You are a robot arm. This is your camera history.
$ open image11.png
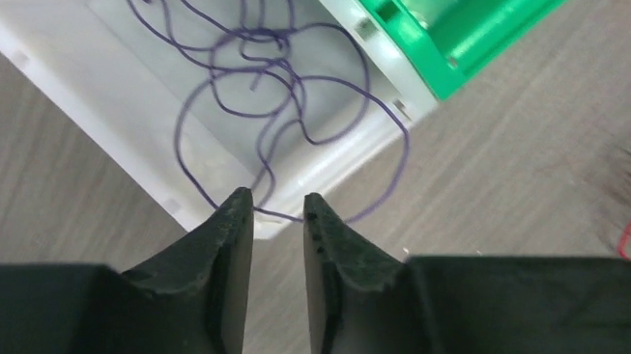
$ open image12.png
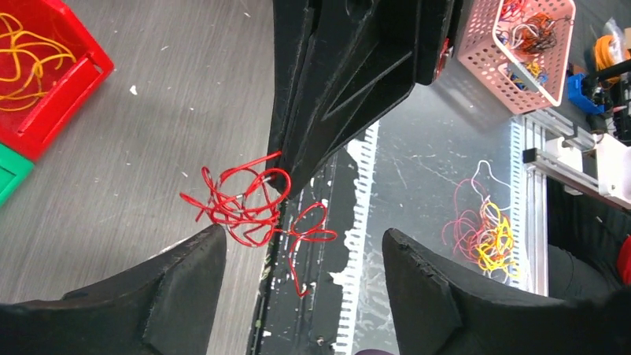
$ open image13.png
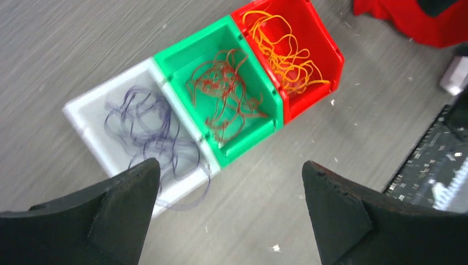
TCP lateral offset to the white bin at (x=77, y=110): left by 185 mm
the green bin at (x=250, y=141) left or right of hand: right
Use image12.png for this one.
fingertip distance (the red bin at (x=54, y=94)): 284 mm
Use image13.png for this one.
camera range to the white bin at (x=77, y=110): 284 mm
